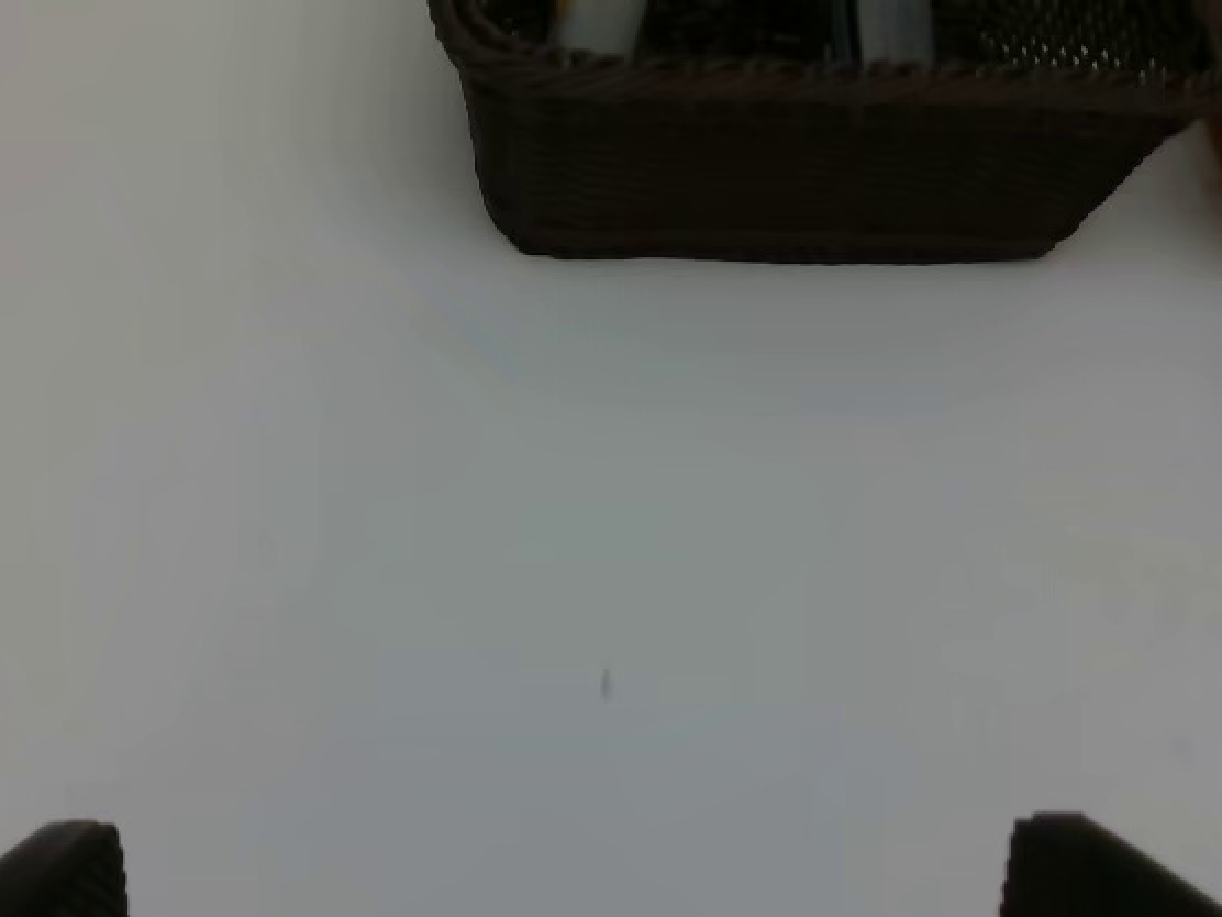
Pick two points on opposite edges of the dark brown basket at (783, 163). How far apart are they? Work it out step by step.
True size ≈ 24.7 cm
Edge pixels: (471, 131), (1176, 131)
Size in pixels = 1176 - 471 = 705 px
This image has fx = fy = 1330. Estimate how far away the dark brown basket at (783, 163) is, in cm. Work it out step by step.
Depth = focal length * true size / size in pixels = 1330 * 24.7 / 705 = 46.6 cm
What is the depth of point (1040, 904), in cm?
11.3
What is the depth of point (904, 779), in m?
0.406
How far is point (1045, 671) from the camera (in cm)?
43.8
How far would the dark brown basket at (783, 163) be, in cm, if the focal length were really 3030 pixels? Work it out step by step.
Depth = focal length * true size / size in pixels = 3030 * 24.7 / 705 = 106.2 cm
